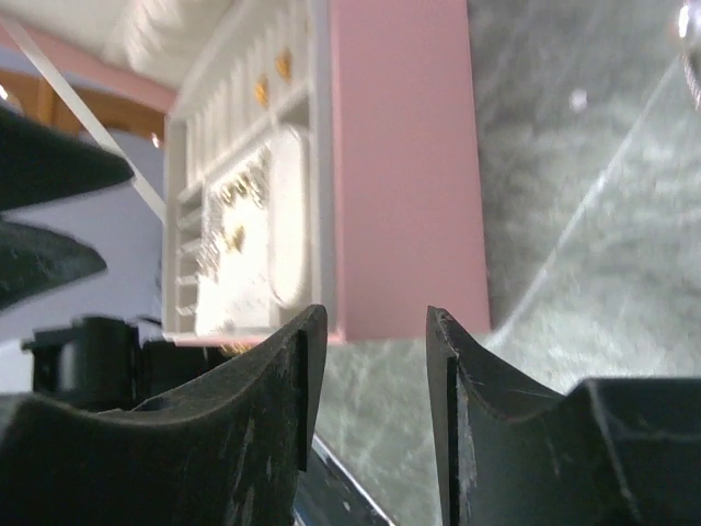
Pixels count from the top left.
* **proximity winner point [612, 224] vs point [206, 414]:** point [206, 414]
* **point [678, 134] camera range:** 14.5 centimeters
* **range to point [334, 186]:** 17.3 centimeters
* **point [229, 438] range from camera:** 6.9 centimeters
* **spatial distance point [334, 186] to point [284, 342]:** 7.4 centimeters
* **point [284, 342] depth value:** 11.5 centimeters
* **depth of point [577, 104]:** 17.6 centimeters
